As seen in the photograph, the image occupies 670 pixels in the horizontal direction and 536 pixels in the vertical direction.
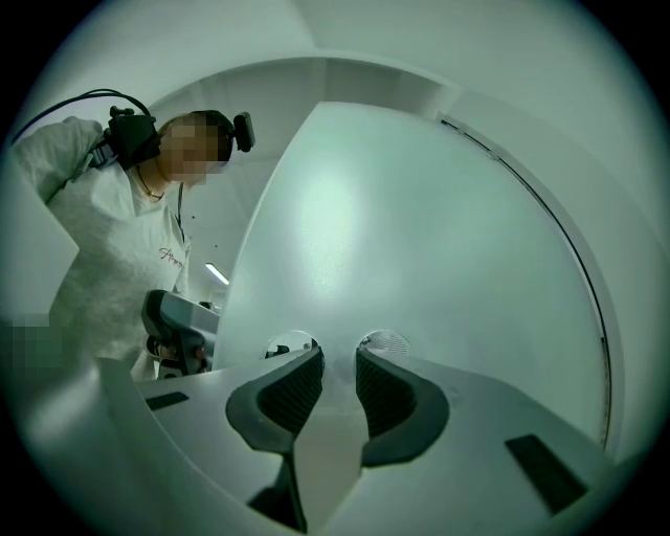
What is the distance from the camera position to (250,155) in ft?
6.114

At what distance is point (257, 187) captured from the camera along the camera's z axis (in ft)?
7.659

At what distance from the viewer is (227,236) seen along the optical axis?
3.083m

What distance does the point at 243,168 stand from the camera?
6.554ft
